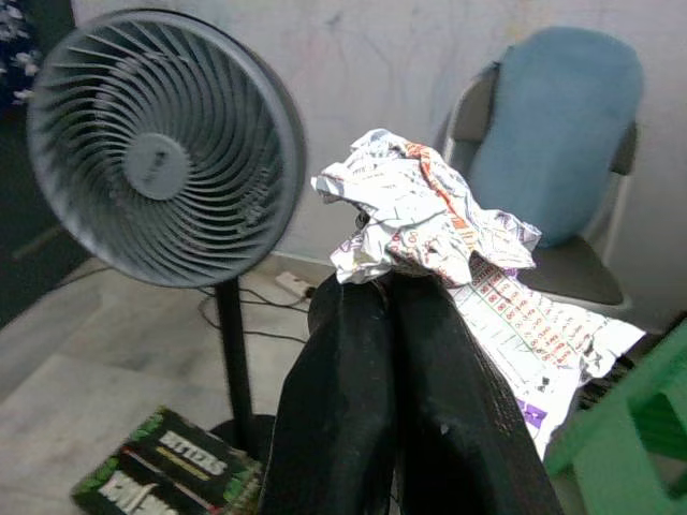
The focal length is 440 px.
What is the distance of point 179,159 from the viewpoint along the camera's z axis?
0.391m

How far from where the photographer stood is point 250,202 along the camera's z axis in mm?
409

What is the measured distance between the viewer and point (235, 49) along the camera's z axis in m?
0.365

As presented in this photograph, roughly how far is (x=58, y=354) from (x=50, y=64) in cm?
82.7

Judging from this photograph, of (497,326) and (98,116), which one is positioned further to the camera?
(98,116)

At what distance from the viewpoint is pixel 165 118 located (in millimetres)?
389

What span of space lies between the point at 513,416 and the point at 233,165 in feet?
1.238

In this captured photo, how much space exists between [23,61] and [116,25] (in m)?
0.698

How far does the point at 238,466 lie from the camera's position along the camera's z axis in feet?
2.225

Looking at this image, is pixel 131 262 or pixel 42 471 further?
pixel 42 471

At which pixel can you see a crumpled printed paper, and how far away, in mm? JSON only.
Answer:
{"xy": [424, 220], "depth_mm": 80}

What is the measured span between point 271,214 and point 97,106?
0.184 metres

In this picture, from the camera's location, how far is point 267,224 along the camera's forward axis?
1.338ft

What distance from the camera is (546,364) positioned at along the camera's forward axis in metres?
0.095

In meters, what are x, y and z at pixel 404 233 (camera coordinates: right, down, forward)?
(0.011, -0.003, 0.076)

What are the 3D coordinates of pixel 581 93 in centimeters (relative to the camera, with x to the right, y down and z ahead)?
(48.5, -32.2, 86.9)

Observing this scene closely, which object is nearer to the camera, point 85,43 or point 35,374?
point 85,43

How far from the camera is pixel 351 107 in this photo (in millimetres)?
1063
